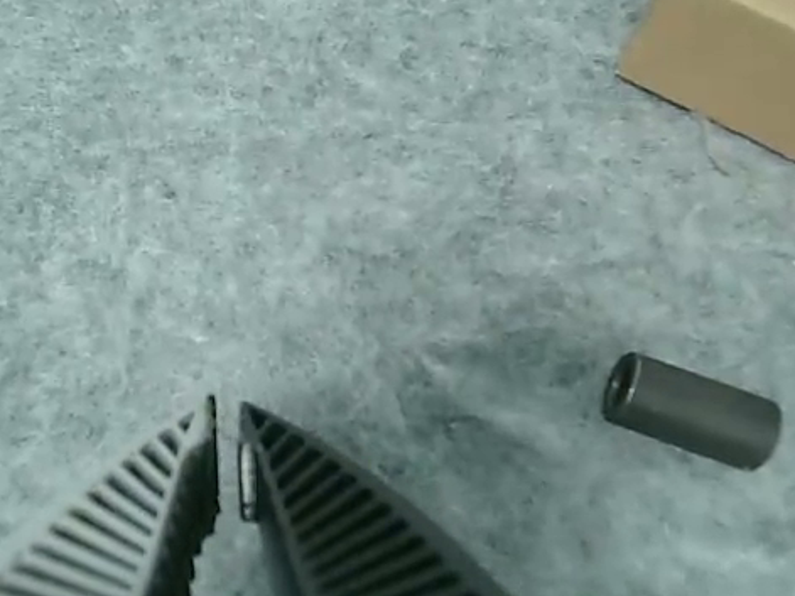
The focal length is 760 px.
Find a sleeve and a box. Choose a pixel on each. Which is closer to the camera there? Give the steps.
Sleeve: pixel (692, 409), depth ≈ 16.9 cm
Box: pixel (760, 41), depth ≈ 19.0 cm
Depths: 16.9 < 19.0
Closer: sleeve
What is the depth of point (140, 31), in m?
0.21
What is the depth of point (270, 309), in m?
0.18
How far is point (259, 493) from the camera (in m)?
0.11
